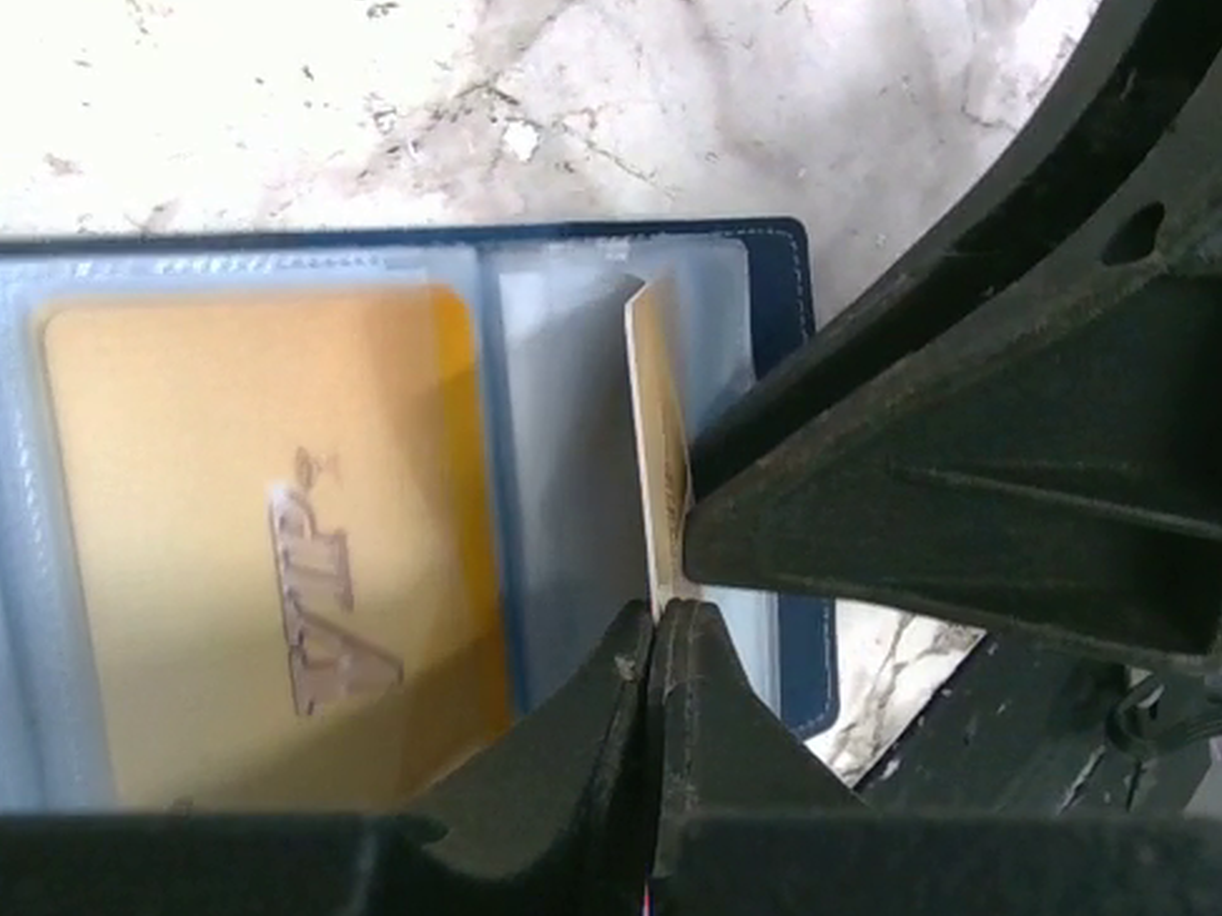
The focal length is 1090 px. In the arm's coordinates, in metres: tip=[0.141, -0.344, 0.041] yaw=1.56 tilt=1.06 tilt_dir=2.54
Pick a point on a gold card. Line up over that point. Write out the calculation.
Gold card: pixel (264, 412)
Where the gripper would land: (541, 599)
Gap right in the image ≈ -0.042 m
Gap up in the image ≈ 0.030 m
Image right, in the arm's axes = (cos(yaw), sin(yaw)) = (cos(1.56), sin(1.56)) = (0.011, 1.000)
Image up, in the arm's axes = (-sin(yaw), cos(yaw)) = (-1.000, 0.011)
Move = gap right * image right + gap up * image up = -0.042 * (0.011, 1.000) + 0.030 * (-1.000, 0.011) = (-0.030, -0.042) m
New position = tip + move = (0.141, -0.344) + (-0.030, -0.042) = (0.111, -0.386) m
Distance to move = sqrt((-0.030)^2 + (-0.042)^2) = 0.052 m
Lined up to begin with (within 0.02 m)? 0.052 >= 0.02, so no
